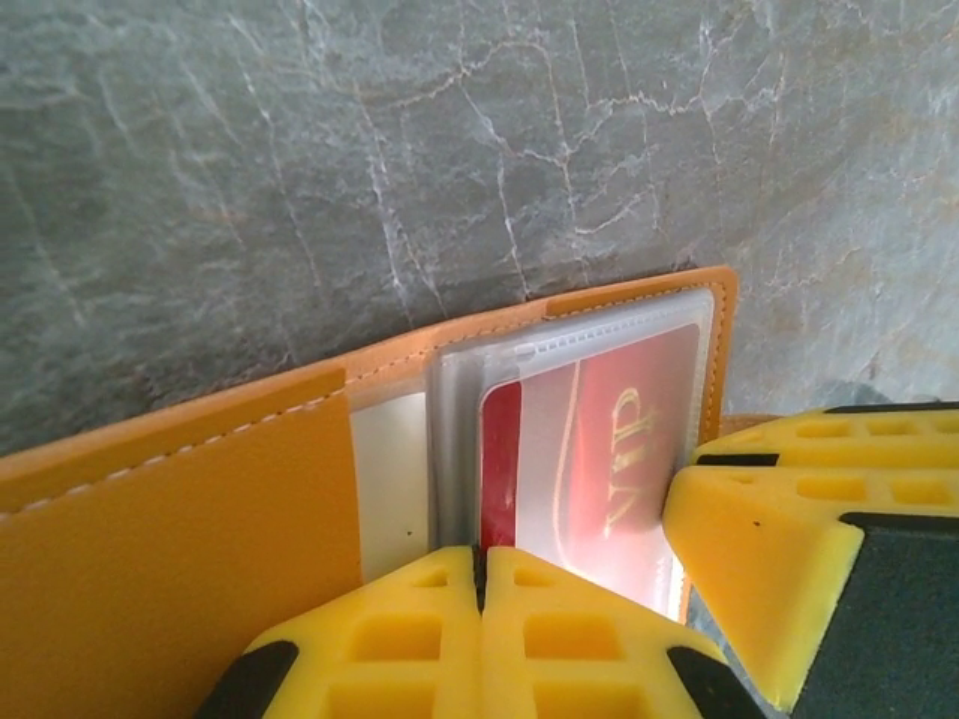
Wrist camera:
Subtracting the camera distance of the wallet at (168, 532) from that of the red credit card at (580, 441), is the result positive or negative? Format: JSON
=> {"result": "positive"}
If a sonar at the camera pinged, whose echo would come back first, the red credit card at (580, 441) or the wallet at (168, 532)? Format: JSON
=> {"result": "the wallet"}
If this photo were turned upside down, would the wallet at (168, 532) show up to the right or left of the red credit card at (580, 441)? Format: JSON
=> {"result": "right"}
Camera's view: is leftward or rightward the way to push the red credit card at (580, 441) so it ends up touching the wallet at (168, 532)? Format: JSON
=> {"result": "leftward"}
